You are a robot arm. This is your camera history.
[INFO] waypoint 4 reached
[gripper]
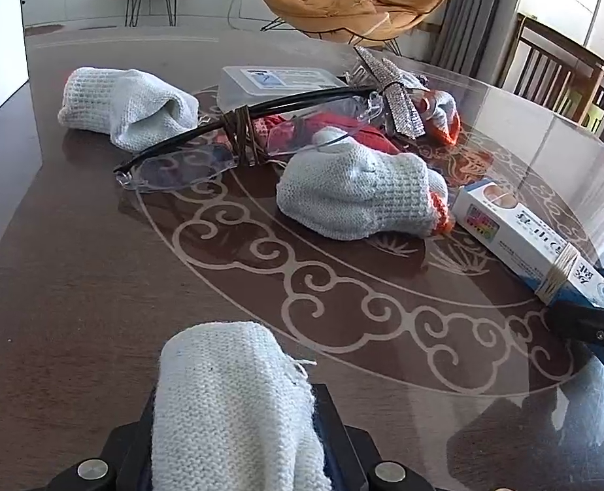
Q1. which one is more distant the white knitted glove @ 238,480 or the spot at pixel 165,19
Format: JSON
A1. {"answer": "spot at pixel 165,19"}

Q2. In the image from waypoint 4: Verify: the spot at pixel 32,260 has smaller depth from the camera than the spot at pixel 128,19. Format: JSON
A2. {"answer": true}

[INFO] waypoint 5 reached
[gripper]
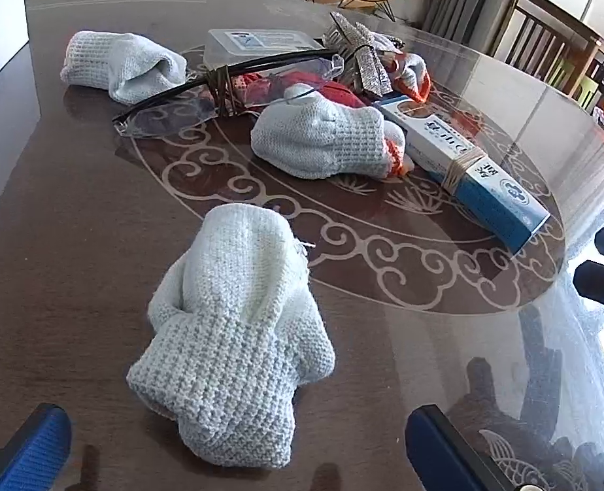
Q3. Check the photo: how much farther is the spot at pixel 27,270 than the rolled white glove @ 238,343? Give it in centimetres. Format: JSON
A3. {"answer_cm": 4.0}

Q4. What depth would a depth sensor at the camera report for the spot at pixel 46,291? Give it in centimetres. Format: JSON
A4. {"answer_cm": 14.7}

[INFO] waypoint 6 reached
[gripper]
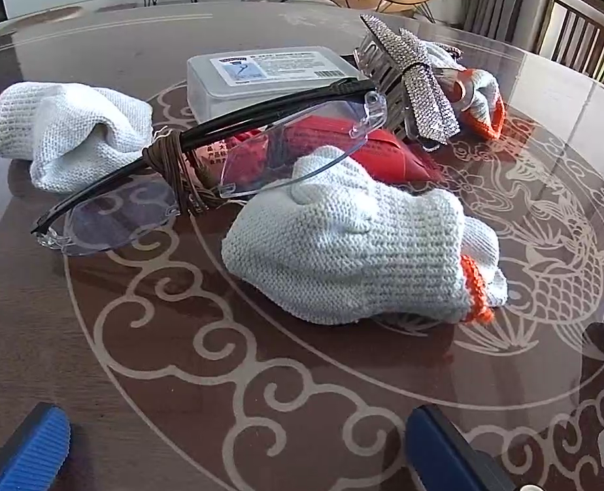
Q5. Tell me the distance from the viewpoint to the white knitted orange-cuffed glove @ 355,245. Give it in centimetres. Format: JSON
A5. {"answer_cm": 11.3}

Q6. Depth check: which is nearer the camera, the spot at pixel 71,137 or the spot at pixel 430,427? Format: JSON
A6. {"answer": "spot at pixel 430,427"}

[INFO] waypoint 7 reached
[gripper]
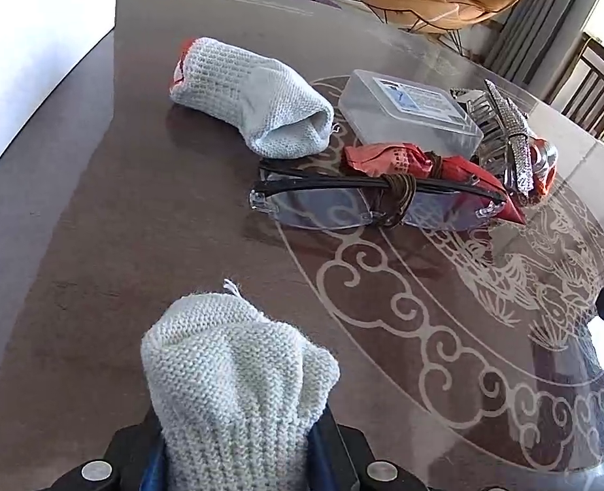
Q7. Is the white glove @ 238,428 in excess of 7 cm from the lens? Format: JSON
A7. {"answer": true}

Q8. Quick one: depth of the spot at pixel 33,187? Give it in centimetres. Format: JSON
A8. {"answer_cm": 15.8}

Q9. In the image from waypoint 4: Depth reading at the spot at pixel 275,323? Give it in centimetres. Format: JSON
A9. {"answer_cm": 15.7}

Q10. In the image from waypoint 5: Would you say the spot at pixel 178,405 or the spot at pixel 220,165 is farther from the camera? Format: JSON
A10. {"answer": "spot at pixel 220,165"}

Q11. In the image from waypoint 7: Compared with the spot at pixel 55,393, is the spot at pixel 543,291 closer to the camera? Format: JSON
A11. {"answer": false}

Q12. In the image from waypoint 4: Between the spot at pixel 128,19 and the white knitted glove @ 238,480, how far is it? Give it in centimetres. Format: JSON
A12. {"answer_cm": 290.1}

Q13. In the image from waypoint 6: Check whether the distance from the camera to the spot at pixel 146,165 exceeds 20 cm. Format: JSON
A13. {"answer": false}

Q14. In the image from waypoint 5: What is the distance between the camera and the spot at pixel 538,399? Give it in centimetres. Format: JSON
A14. {"answer_cm": 17.9}

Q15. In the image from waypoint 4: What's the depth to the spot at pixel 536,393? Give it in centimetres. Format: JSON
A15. {"answer_cm": 16.0}

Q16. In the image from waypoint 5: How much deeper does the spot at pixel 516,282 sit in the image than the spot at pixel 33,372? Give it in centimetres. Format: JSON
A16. {"answer_cm": 10.9}

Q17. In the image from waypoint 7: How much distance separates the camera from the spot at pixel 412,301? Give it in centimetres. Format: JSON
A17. {"answer_cm": 18.4}

